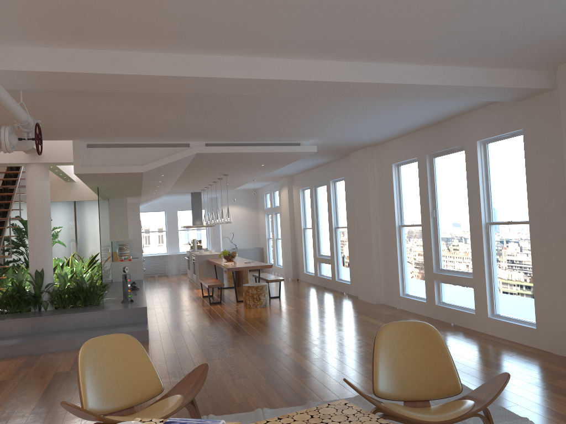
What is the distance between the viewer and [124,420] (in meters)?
2.80

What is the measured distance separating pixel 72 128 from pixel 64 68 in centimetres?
238

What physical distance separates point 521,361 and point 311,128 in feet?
12.0

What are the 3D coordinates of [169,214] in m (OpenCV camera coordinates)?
(-3.81, 0.08, 16.45)

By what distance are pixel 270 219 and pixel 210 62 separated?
12070 mm

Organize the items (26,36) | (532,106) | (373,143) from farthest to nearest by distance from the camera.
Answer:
1. (373,143)
2. (532,106)
3. (26,36)

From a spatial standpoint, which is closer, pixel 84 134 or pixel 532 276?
pixel 532 276

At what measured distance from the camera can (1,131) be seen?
3.85m

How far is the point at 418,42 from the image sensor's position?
3.78m

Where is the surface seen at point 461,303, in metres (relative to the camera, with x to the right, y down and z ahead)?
(2.36, 1.22, 6.49)

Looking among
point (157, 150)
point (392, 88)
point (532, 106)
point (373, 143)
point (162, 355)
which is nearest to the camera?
point (392, 88)

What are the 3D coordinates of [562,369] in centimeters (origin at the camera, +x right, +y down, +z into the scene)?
(253, 143, 444)

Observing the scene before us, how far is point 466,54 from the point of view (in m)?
4.14

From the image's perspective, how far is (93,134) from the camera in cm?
612

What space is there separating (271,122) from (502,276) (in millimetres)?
3289

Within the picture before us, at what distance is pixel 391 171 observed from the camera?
794 centimetres

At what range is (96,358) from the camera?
3.31 meters

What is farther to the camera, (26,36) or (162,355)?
(162,355)

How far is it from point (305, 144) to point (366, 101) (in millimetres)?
2353

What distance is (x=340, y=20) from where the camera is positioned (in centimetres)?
330

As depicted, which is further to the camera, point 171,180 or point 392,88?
point 171,180

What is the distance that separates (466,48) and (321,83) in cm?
120

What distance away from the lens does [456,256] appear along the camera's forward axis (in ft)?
21.5
